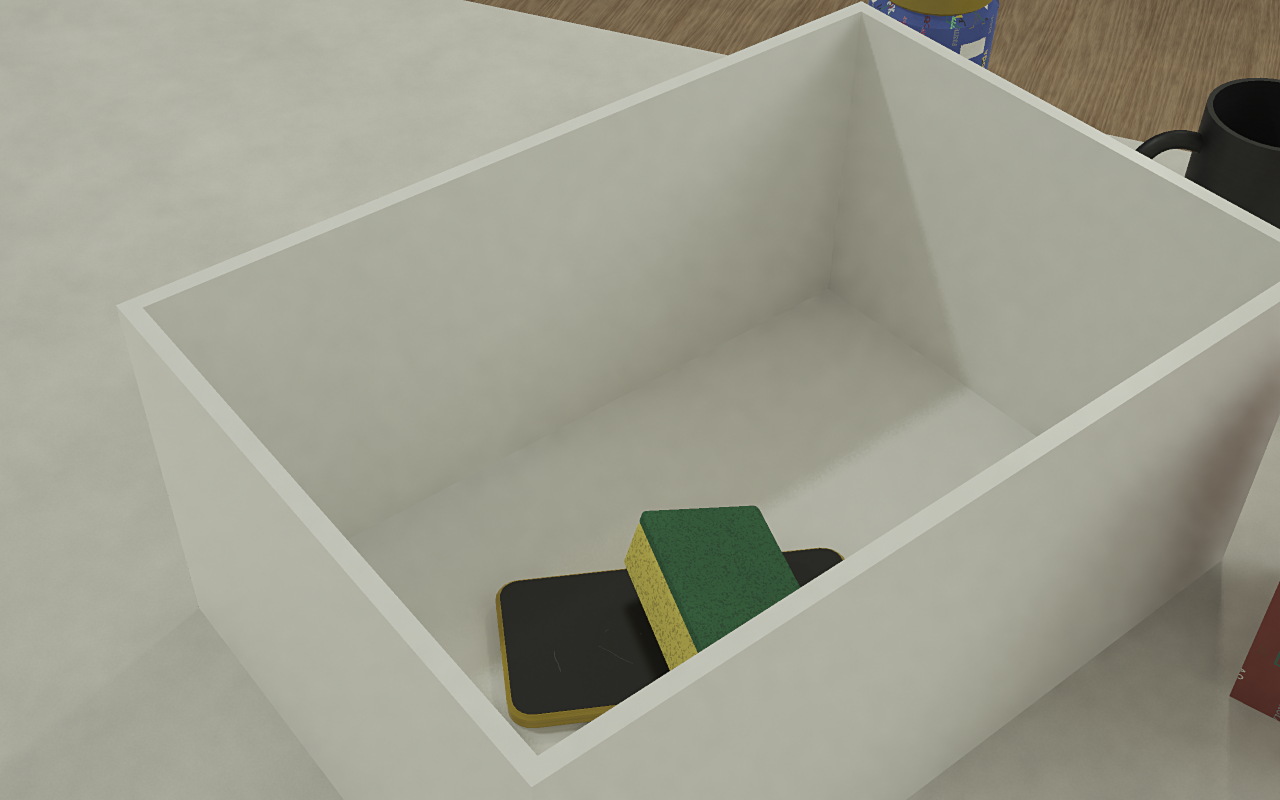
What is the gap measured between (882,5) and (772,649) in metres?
0.477

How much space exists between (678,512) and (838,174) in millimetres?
232

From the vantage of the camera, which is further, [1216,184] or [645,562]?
[1216,184]

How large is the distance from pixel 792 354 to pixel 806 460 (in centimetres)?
7.9

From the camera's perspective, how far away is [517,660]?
25.42 inches

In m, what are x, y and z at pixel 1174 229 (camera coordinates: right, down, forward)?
(0.221, -0.071, 0.641)

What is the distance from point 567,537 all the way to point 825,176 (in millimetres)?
232

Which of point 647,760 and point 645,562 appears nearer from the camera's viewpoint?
point 647,760

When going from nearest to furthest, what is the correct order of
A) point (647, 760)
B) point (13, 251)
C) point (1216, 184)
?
1. point (647, 760)
2. point (1216, 184)
3. point (13, 251)

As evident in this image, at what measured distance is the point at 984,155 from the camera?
27.94 inches

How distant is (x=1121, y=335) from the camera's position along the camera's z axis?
68.9 cm

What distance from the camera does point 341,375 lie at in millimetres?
647

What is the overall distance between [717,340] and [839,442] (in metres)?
0.092

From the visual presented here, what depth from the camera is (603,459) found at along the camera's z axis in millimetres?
746

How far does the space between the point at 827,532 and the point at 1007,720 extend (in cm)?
12.2

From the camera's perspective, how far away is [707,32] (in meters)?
2.493

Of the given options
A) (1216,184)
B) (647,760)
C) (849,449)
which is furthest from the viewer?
(1216,184)

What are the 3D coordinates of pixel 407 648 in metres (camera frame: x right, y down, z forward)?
(-0.068, 0.073, 0.453)

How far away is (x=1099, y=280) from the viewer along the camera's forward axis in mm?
686

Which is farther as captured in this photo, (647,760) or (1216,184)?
(1216,184)

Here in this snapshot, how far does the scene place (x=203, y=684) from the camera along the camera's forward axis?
64.8 cm

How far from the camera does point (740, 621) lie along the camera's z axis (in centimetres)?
61.5

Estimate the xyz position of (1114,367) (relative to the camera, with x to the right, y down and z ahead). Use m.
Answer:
(0.215, -0.015, 0.701)
